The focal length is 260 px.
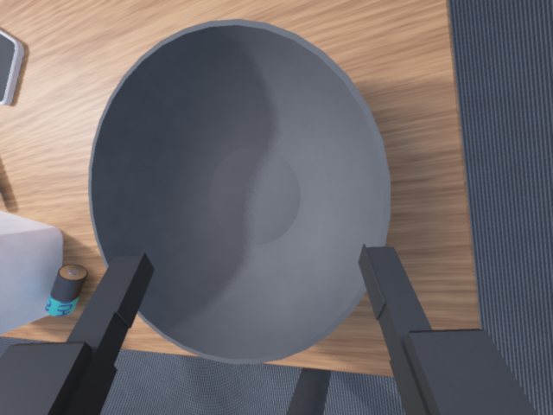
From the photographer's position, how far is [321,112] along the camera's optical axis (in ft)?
0.53

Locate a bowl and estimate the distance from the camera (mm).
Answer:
(240, 188), 214 mm

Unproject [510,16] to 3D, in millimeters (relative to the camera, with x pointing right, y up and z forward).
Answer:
(639, 521, 712)

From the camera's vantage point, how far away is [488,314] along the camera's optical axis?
787mm

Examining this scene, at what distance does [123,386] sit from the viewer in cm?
134.2

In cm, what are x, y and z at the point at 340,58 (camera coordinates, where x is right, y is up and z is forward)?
(4.5, 10.5, 18.4)

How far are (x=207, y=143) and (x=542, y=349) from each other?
42.76 inches

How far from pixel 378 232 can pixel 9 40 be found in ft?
1.40

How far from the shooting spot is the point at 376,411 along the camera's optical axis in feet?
3.03

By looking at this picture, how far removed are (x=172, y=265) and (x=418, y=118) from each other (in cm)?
21.0

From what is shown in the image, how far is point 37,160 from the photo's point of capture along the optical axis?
0.988 feet

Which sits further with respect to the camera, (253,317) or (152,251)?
(152,251)

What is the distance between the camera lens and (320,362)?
208 millimetres

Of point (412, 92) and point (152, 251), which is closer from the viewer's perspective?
point (412, 92)

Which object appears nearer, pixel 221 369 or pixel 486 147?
pixel 486 147

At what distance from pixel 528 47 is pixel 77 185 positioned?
107.4 cm

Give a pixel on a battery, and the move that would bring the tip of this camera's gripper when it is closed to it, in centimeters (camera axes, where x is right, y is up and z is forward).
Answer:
(66,290), offset (-21.0, -6.6, 16.8)

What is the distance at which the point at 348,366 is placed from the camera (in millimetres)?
201

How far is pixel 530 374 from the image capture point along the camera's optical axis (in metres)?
0.77
